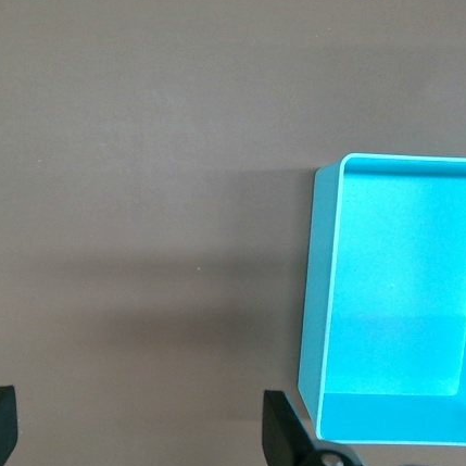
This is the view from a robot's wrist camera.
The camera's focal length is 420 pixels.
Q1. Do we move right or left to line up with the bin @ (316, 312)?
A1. Going by the photo, right.

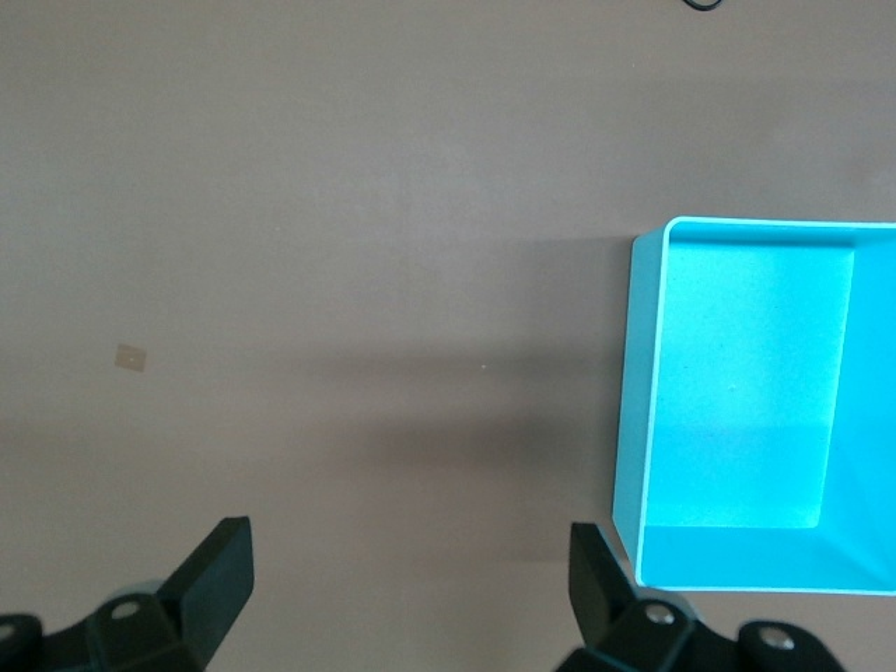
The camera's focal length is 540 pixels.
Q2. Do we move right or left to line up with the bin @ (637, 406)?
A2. Going by the photo, right.

